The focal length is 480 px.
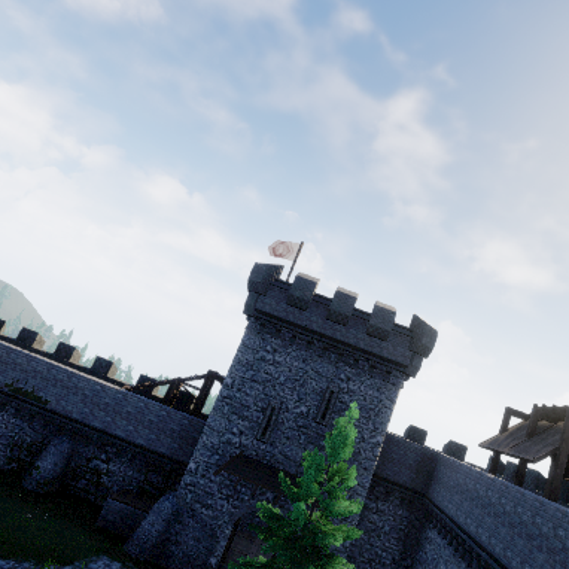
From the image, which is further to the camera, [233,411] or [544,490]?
[233,411]

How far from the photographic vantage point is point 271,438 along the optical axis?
27596 mm

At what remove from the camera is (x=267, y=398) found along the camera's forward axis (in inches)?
1107

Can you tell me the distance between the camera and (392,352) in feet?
91.0

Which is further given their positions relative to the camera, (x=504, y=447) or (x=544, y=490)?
(x=544, y=490)

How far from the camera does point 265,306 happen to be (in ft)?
94.8

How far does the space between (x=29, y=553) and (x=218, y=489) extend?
8.82 m

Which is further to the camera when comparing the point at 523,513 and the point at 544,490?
the point at 544,490

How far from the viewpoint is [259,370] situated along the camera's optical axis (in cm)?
2852

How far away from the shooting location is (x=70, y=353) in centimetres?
3711

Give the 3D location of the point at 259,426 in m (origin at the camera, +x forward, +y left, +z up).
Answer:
(27.74, 1.20, -8.24)

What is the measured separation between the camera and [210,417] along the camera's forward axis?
2819 centimetres

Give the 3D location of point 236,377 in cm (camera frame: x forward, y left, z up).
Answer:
(2852, 262, -557)

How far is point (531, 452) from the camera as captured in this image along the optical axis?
17.7 m

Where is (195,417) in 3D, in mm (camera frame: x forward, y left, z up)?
(31946, 5478, -8764)

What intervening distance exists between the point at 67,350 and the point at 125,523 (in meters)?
14.1

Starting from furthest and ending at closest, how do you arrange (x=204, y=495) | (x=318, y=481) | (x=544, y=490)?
(x=204, y=495)
(x=544, y=490)
(x=318, y=481)

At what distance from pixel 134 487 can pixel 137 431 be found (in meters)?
3.39

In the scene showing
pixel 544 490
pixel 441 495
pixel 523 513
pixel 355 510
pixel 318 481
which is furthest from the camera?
pixel 441 495

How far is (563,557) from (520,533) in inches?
114

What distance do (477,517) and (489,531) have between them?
1.55m

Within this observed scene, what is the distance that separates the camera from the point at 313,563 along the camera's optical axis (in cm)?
1760

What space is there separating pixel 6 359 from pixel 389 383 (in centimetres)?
2435
